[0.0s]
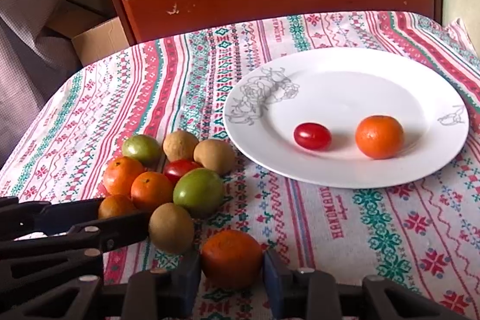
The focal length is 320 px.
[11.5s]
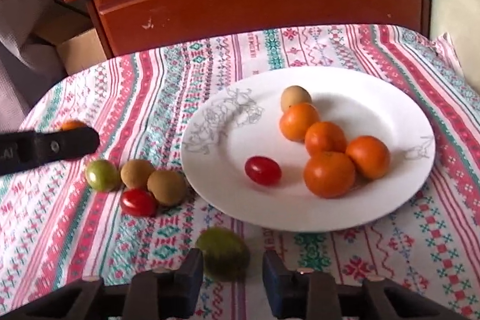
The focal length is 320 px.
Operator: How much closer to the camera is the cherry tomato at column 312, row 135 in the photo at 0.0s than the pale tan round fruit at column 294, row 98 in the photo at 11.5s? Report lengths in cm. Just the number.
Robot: 4.6
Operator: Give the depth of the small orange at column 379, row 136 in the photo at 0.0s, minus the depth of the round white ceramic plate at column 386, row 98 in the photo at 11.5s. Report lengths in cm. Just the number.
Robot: -7.3
